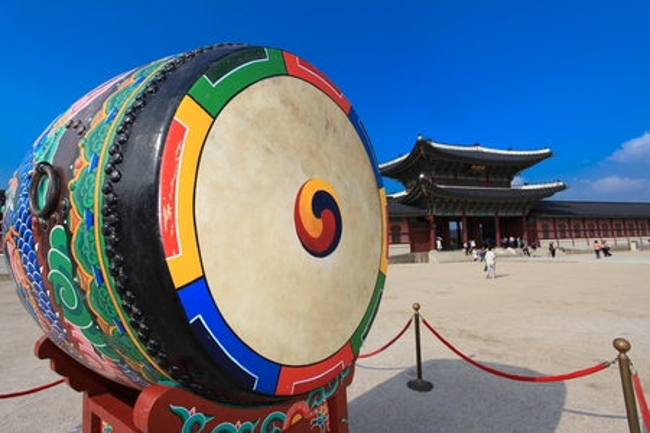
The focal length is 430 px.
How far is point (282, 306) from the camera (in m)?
1.948
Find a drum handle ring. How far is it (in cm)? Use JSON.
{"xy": [48, 194], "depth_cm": 183.1}
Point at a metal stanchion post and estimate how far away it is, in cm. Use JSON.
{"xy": [419, 380], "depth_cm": 465.6}
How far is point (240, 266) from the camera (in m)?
1.796
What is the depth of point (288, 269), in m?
1.986
